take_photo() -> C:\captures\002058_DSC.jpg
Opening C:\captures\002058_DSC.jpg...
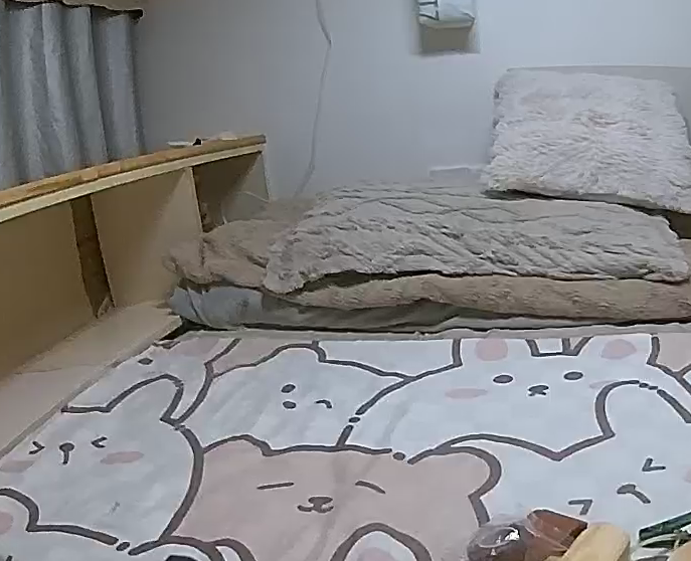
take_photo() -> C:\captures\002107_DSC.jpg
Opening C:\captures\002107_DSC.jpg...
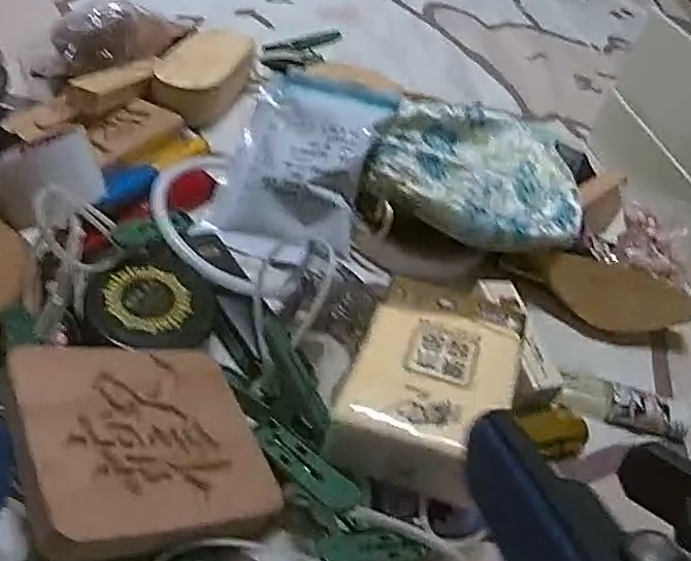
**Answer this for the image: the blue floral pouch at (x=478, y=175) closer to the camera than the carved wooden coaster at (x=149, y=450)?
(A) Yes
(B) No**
(B)

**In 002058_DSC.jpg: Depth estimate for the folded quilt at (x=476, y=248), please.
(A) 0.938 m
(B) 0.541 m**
(A)

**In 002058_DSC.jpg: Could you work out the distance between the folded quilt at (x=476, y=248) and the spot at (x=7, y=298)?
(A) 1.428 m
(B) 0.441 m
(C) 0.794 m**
(C)

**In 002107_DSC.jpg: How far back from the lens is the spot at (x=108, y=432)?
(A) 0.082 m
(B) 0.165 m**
(B)

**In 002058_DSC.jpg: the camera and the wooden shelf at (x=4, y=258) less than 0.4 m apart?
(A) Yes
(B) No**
(B)

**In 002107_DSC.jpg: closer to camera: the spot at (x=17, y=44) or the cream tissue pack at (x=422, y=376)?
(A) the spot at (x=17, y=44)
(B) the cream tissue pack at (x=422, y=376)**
(B)

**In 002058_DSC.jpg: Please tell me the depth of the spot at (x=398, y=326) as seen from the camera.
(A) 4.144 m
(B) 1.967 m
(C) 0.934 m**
(C)

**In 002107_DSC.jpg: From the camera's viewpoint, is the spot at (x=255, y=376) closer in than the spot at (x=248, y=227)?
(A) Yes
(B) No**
(A)

